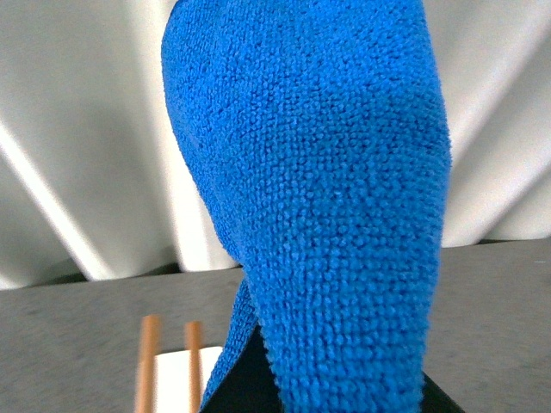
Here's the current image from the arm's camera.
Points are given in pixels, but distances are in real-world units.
- measured distance point (444, 191) to point (26, 144): 34.9 centimetres
- point (194, 297) depth value: 50.9 centimetres
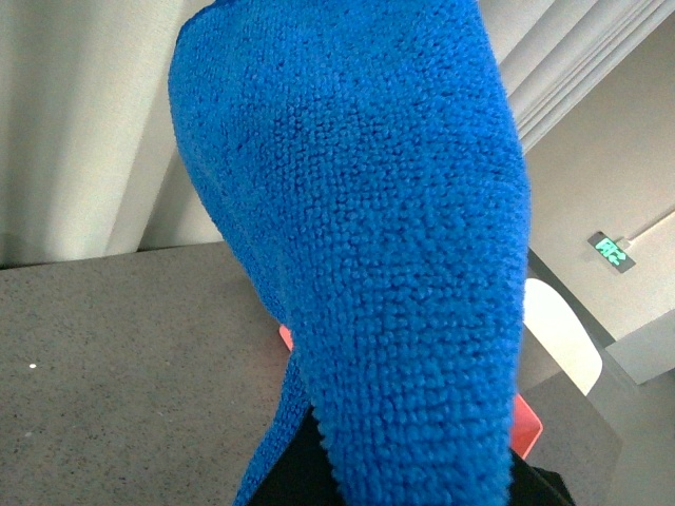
- measured distance point (466, 277) to point (159, 185): 48.2 centimetres
- point (505, 156) depth value: 7.3 centimetres
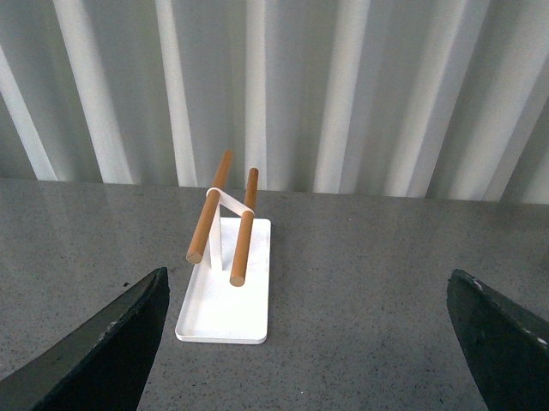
- measured distance point (219, 350) to point (518, 50): 65.4 centimetres
- point (232, 326) depth value: 41.6 centimetres
